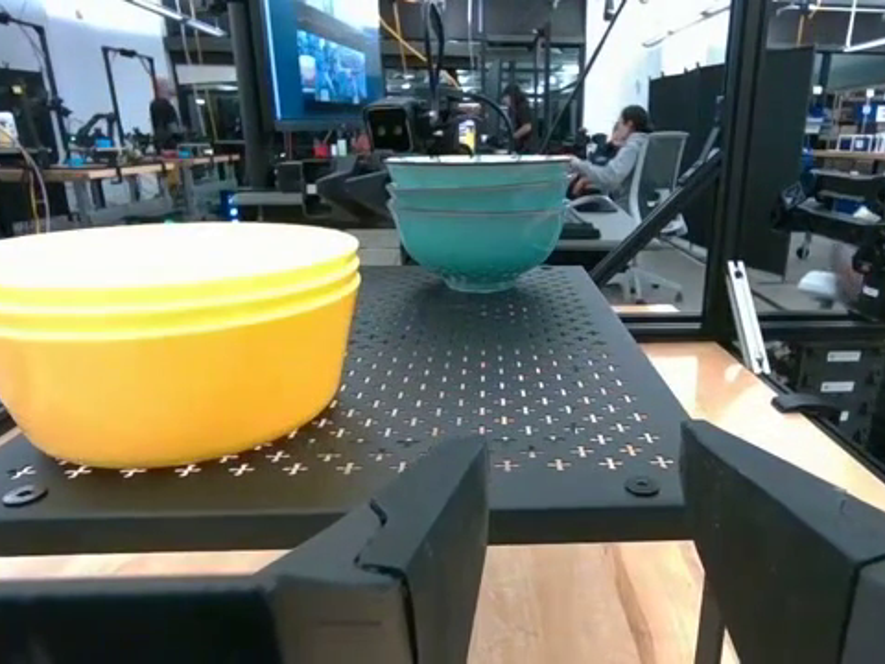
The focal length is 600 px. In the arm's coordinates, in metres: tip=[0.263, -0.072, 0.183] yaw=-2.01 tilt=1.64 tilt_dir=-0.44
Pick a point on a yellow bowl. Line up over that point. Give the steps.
Yellow bowl: pixel (139, 399)
Where the gripper would land: (565, 640)
Error right in the image: about -0.117 m
Error up in the image: about 0.053 m
Image right, in the arm's axes = (cos(yaw), sin(yaw)) = (cos(-2.01), sin(-2.01)) = (-0.425, -0.905)
Image up, in the arm's axes = (-sin(yaw), cos(yaw)) = (0.905, -0.425)
Move = error right * image right + error up * image up = -0.117 * (-0.425, -0.905) + 0.053 * (0.905, -0.425) = (0.098, 0.083) m
Goal = tip + move = (0.263, -0.072) + (0.098, 0.083) = (0.361, 0.011) m
Length of the move = sqrt(0.098^2 + 0.083^2) = 0.128 m
Lined up before the move (within 0.02 m)? 0.128 >= 0.02, so no
